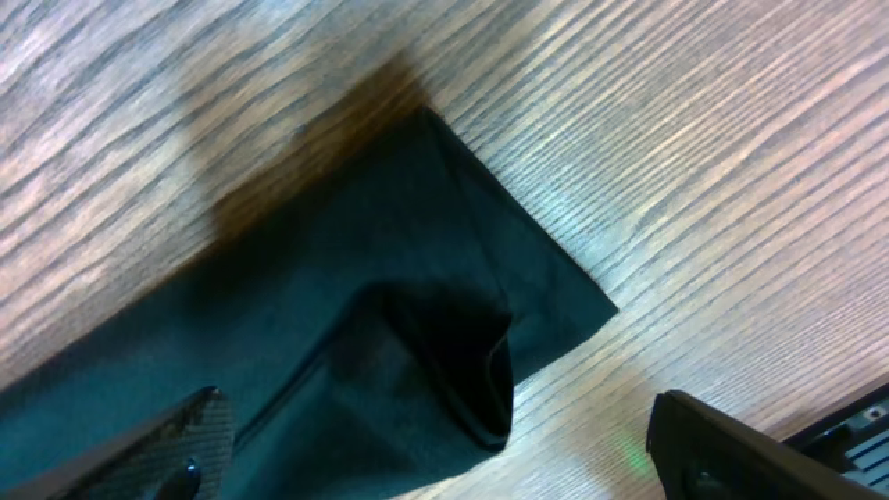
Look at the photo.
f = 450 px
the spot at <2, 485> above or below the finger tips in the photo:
Below.
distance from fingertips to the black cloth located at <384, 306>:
3 inches.
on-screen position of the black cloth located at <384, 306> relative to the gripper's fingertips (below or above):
Above.
